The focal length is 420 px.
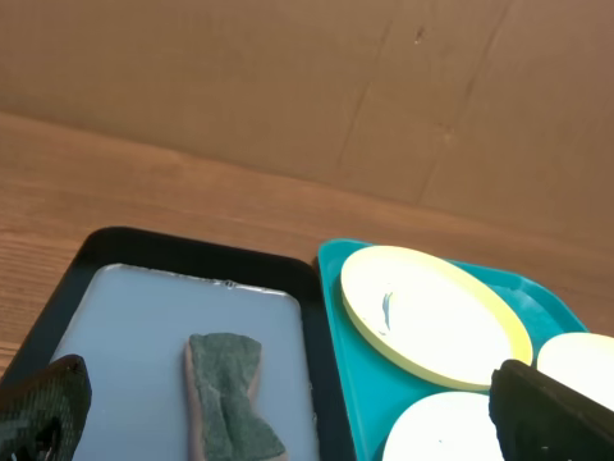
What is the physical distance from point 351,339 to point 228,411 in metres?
0.145

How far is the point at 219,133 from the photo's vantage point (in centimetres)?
59.3

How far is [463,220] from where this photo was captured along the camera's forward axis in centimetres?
67.8

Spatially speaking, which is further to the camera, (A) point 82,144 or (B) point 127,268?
(A) point 82,144

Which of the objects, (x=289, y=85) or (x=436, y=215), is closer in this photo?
(x=289, y=85)

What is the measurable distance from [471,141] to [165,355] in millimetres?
540

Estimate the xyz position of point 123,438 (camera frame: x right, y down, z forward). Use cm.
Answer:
(-10.4, 11.7, 22.9)

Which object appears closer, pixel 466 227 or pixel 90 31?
pixel 90 31

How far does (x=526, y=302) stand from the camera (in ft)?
1.638

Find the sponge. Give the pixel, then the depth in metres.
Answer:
(227, 404), 0.243 metres

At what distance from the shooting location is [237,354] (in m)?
0.276

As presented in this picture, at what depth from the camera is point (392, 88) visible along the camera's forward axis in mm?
583

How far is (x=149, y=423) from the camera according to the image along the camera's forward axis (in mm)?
241

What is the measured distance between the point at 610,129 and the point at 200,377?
0.701 meters

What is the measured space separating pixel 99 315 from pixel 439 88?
0.518 m

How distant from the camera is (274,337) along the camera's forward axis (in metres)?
0.329

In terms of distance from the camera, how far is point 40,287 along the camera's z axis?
0.308 metres

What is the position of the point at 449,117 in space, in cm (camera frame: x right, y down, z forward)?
(20.7, -16.5, 61.2)
